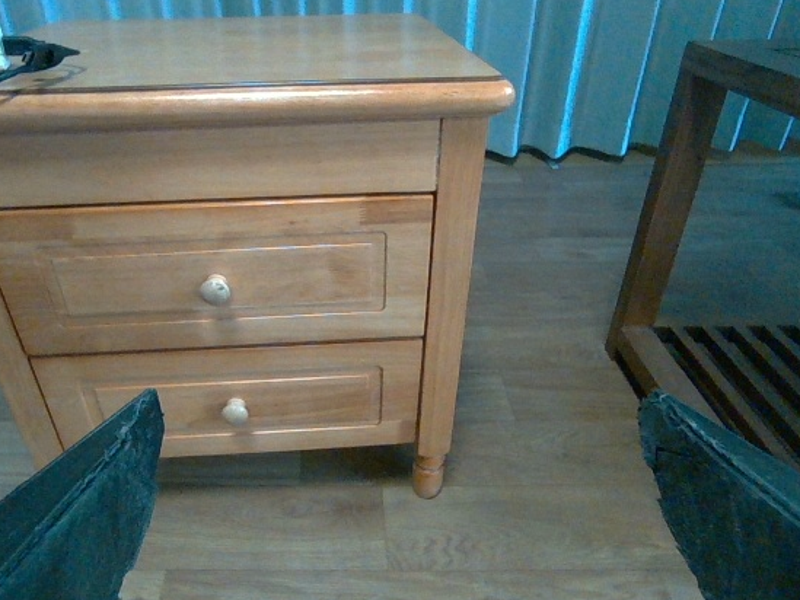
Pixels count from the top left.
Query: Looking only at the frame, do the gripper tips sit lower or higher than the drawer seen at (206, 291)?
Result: Lower
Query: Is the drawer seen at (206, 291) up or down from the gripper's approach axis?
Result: Down
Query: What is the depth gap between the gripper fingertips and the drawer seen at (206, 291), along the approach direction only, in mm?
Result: 339 mm
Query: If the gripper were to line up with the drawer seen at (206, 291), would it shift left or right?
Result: Left
